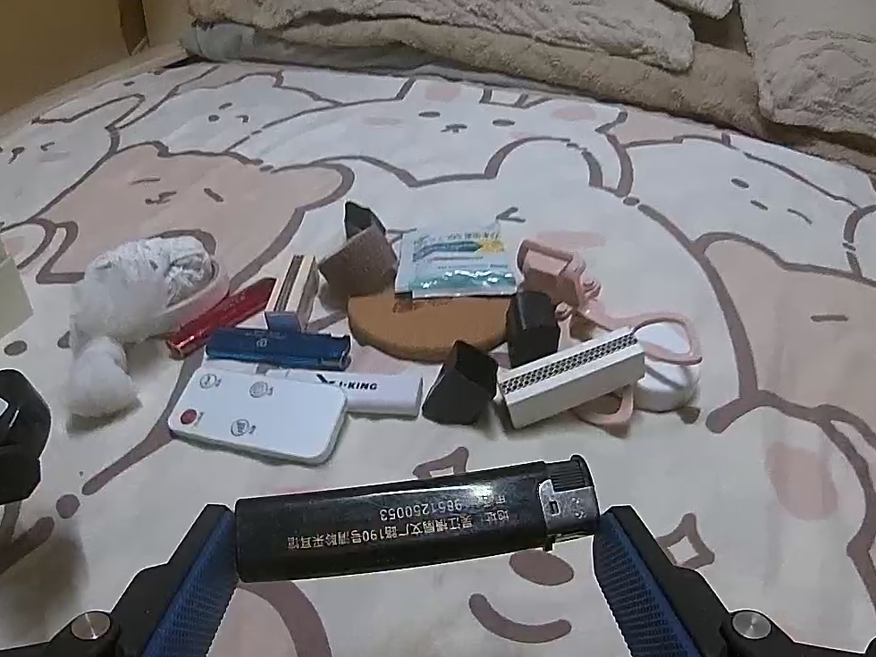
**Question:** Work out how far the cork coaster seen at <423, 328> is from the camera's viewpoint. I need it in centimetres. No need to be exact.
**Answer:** Estimated at 29cm.

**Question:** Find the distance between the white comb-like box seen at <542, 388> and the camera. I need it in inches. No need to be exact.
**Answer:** 9in.

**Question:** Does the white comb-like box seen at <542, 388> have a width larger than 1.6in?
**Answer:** No.

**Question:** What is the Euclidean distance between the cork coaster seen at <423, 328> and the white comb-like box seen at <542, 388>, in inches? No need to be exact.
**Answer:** ~3in

